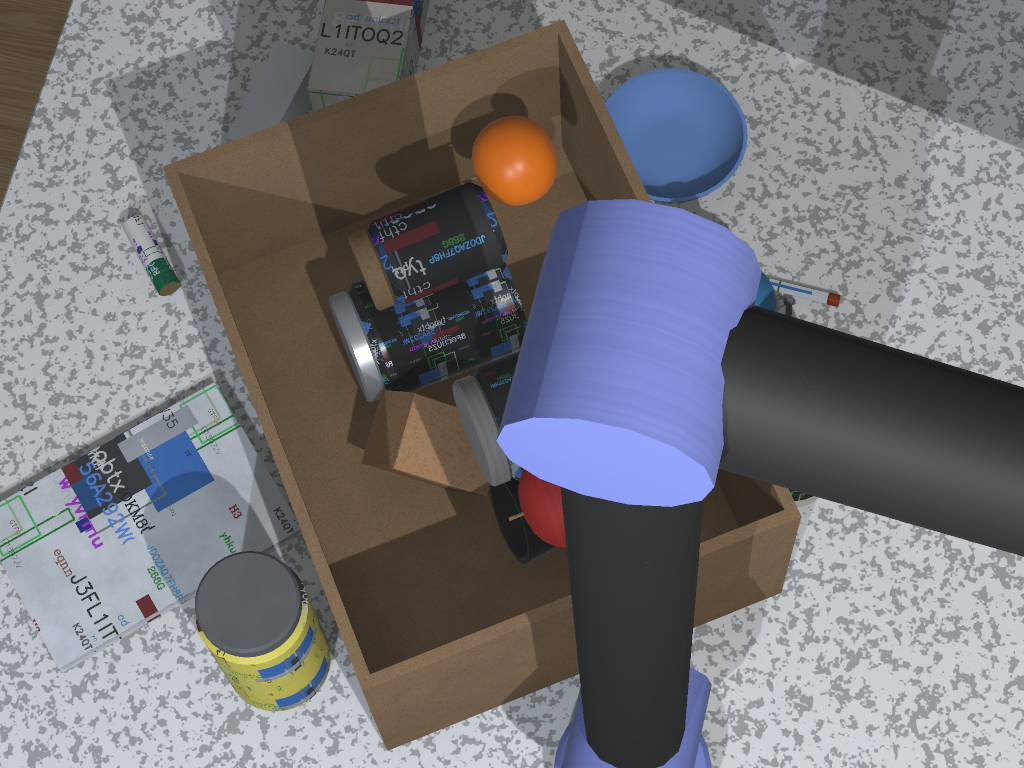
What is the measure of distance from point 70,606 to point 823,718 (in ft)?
1.76

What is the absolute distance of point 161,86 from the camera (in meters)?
1.72

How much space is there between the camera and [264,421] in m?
1.43

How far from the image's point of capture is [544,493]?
55.15 inches

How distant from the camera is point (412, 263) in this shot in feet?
4.89

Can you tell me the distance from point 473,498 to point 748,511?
0.20 meters

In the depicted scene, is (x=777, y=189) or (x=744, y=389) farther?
(x=777, y=189)

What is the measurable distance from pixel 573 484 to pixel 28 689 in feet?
2.71

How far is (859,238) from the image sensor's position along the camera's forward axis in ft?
5.40

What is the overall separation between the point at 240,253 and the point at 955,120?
56.0 cm

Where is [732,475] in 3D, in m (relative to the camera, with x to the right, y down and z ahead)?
(0.154, 0.064, 1.513)

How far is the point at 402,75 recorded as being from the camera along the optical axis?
5.411 feet

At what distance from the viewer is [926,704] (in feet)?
4.95

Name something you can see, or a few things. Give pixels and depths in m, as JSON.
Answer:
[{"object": "bowl", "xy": [679, 132], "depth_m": 1.682}, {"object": "book", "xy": [138, 525], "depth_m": 1.569}]

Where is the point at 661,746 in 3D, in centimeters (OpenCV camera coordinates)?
(8.8, 21.5, 128.4)

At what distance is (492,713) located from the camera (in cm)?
151.9

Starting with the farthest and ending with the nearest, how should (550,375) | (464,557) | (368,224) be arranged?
1. (368,224)
2. (464,557)
3. (550,375)

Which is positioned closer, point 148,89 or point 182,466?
point 182,466
